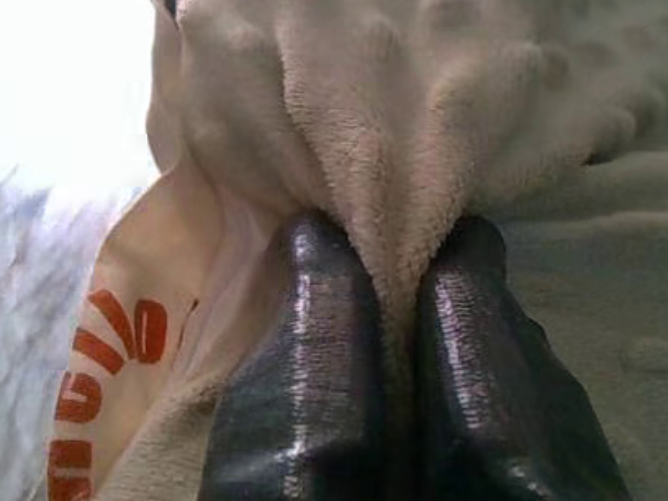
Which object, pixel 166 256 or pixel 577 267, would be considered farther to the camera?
pixel 166 256

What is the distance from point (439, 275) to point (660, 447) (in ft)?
0.14

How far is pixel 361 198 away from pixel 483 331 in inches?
0.87

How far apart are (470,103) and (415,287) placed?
0.03 meters

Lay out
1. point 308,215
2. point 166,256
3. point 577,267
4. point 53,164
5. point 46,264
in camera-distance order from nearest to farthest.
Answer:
point 308,215
point 577,267
point 166,256
point 46,264
point 53,164

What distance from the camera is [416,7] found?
10.6 centimetres

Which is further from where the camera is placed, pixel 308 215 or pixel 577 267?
pixel 577 267

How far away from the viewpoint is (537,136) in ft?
0.33

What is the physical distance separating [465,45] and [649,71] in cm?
4.9

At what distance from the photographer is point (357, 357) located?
6.5 cm

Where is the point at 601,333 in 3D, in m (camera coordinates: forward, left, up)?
(0.102, -0.040, -0.012)

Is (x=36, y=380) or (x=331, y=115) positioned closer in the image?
(x=331, y=115)

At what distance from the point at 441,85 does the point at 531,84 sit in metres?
0.02

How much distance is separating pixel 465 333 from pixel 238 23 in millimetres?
63

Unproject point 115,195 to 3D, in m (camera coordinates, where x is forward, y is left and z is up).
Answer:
(0.979, 0.321, 0.081)

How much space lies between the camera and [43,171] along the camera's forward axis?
3.404ft

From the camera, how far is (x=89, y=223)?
941mm

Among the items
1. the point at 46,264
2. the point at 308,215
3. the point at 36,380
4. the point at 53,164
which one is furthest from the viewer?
the point at 53,164

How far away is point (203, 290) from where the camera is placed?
130mm

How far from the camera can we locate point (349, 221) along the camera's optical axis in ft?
0.26

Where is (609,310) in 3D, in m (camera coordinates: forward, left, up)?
(0.103, -0.042, -0.009)

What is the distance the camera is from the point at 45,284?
2.851 feet

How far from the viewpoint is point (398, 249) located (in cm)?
7.7
